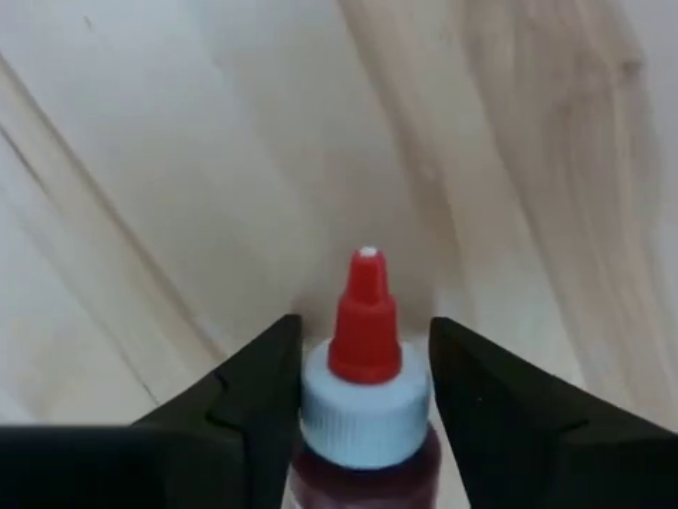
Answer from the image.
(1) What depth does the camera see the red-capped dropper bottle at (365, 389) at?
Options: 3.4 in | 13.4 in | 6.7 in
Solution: 3.4 in
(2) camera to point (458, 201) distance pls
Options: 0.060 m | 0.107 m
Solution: 0.107 m
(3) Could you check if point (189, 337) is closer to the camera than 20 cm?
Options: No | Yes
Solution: Yes
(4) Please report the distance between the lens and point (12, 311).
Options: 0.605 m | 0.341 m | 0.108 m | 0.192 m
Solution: 0.108 m
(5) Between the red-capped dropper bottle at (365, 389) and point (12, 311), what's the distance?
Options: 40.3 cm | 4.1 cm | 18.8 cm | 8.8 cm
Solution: 8.8 cm
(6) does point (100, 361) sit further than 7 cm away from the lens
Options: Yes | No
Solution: Yes
